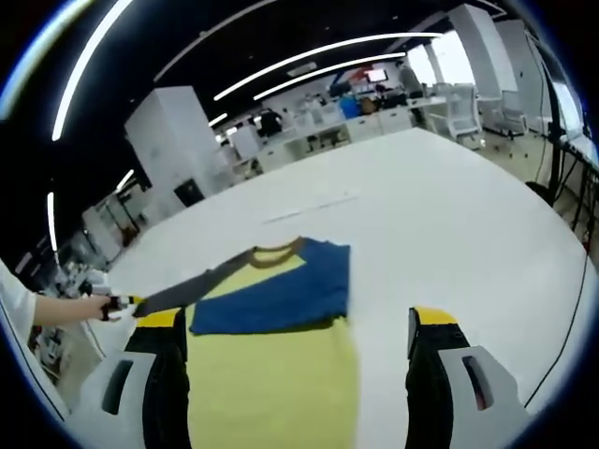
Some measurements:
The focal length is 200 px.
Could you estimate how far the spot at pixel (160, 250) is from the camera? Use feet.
2.8 feet from the camera.
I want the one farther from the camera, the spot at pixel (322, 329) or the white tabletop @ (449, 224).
Probably the white tabletop @ (449, 224).
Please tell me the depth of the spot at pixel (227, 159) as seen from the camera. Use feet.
That's 8.4 feet.
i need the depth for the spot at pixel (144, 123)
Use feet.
The camera is 7.2 feet from the spot at pixel (144, 123).
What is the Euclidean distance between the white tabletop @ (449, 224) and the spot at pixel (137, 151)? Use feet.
Looks like 13.1 feet.
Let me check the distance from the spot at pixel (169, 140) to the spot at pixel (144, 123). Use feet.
Around 2.3 feet, point to point.
